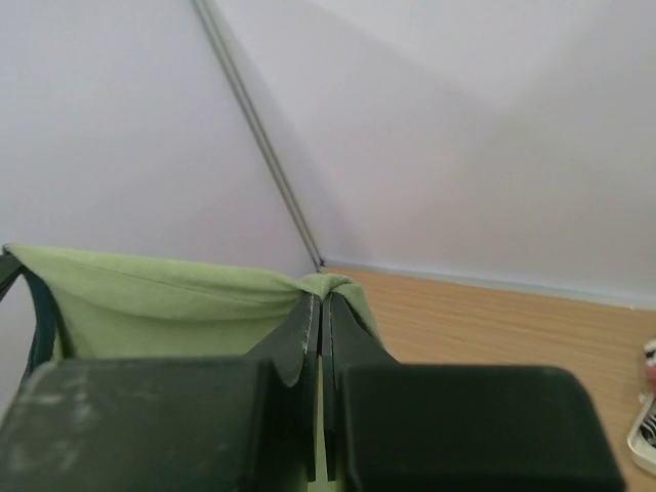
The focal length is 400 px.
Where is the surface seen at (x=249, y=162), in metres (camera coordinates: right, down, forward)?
(-0.217, -0.226, 1.091)

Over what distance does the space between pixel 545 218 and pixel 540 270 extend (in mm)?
131

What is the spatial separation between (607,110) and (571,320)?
37.9cm

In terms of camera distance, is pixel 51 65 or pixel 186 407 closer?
pixel 186 407

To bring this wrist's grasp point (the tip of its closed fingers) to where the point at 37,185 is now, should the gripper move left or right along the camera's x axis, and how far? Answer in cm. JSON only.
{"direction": "left", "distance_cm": 54.3}

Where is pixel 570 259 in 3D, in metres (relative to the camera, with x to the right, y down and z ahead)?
(0.477, 0.028, 0.788)

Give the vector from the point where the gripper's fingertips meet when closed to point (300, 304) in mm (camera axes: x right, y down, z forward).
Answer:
(-6, -1, -33)

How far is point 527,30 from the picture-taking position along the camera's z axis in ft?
1.973

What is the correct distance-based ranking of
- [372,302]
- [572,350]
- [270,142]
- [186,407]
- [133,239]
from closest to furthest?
[186,407] → [572,350] → [133,239] → [372,302] → [270,142]

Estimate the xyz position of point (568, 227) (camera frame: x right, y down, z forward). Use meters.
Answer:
(0.450, -0.035, 0.751)

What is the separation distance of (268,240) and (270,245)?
0.018 meters

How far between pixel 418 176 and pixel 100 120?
26.55 inches

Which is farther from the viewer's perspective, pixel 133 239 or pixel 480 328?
pixel 133 239

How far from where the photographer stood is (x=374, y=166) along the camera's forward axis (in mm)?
942

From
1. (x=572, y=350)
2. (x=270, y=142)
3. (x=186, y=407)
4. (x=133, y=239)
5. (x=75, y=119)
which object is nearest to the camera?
(x=186, y=407)

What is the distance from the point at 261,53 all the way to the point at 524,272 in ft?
2.541

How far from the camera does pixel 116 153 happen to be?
841 millimetres

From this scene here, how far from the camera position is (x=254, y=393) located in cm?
3.7

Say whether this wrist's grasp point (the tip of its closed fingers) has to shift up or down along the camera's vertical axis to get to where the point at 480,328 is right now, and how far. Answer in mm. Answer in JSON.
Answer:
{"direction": "down", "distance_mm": 151}

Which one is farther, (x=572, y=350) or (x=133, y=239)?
(x=133, y=239)

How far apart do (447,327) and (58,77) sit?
910 millimetres

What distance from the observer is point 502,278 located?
0.914 m

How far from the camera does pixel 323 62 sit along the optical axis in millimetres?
849

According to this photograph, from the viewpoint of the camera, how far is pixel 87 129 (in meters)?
0.795

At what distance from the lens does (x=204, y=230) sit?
3.320 feet

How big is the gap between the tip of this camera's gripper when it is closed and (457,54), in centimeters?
67.3

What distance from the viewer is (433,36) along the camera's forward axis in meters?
0.688
